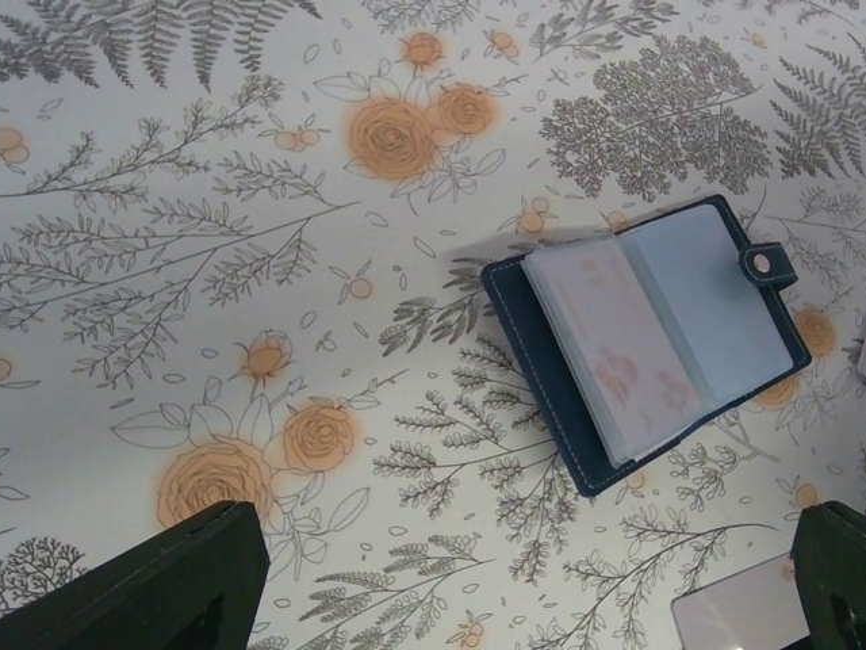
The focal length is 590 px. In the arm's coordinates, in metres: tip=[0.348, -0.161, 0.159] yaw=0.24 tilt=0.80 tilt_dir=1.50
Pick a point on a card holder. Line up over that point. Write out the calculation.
Card holder: pixel (767, 270)
Going straight down, the gripper lands at: (421, 526)
Error right in the picture: about 0.164 m
Error up in the picture: about 0.118 m
Picture right, in the arm's axes = (cos(yaw), sin(yaw)) = (cos(0.24), sin(0.24)) = (0.971, 0.238)
Picture up, in the arm's axes = (-sin(yaw), cos(yaw)) = (-0.238, 0.971)
Move = error right * picture right + error up * picture up = 0.164 * (0.971, 0.238) + 0.118 * (-0.238, 0.971) = (0.131, 0.154) m
Goal = tip + move = (0.348, -0.161) + (0.131, 0.154) = (0.479, -0.007) m
Distance to move = sqrt(0.131^2 + 0.154^2) = 0.202 m
Already lined up (within 0.02 m)? 0.202 >= 0.02, so no
